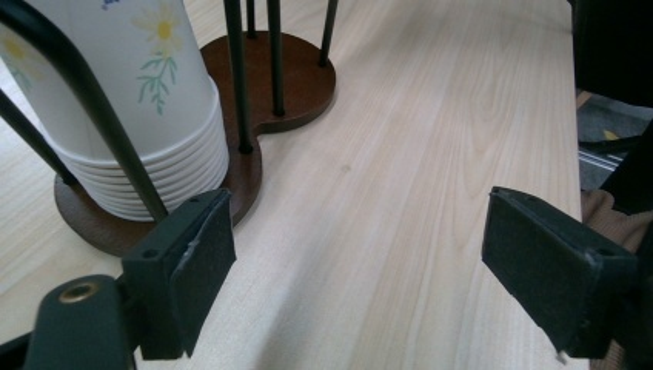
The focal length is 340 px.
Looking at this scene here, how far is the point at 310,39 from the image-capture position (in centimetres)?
29.6

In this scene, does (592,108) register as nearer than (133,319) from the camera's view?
No

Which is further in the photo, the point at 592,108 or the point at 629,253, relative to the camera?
the point at 592,108

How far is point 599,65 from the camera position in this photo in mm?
1120

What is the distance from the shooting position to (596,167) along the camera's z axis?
45.34 inches

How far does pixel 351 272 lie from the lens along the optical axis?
0.175 m

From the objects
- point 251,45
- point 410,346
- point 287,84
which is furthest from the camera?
point 251,45

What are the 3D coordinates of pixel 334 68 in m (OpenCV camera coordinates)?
(0.006, -0.090, 0.257)

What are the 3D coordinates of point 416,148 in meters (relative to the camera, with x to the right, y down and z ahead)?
(0.062, -0.025, 0.233)

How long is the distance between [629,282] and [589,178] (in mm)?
1344

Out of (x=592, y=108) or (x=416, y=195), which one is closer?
(x=416, y=195)

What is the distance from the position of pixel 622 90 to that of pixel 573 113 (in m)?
1.241

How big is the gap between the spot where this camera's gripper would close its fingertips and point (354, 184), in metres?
0.095

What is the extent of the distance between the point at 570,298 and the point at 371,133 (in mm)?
180

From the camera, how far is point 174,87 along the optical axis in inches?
4.84

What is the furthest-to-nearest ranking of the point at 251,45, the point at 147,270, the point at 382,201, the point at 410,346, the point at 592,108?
the point at 592,108, the point at 251,45, the point at 382,201, the point at 410,346, the point at 147,270

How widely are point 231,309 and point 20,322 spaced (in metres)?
0.089

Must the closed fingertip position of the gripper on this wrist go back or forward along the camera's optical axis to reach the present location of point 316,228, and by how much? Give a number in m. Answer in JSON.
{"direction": "forward", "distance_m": 0.074}

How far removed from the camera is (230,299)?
15.9cm

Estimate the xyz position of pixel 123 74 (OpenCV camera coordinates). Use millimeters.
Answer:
(-66, -36, 107)

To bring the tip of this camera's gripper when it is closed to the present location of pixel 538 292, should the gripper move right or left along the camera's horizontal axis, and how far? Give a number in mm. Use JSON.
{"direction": "right", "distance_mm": 40}

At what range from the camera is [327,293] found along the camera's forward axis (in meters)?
0.167

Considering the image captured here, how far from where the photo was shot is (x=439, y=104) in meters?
0.264

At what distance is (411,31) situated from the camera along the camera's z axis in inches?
12.72

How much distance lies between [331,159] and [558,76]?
0.244m

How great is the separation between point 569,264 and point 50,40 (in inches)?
4.71

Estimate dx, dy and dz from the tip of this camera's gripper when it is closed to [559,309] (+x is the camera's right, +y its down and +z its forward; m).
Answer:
(0.040, 0.019, -0.043)
